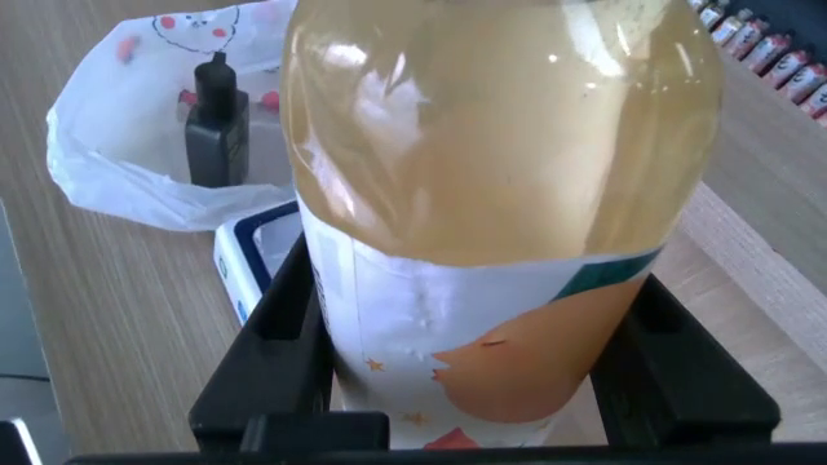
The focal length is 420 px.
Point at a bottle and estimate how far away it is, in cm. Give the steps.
Location: (216, 129)
Edges: (188, 119), (248, 119)
Size in the image = 248 − 188 = 60 px
True size ≈ 5.3 cm
Distance = focal length × true size / size in the image = 420 × 5.3 / 60 = 37.1 cm
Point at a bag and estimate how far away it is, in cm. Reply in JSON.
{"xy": [93, 153], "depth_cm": 32.6}
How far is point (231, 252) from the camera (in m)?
0.332
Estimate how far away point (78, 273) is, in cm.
33.3
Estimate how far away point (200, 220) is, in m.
0.358
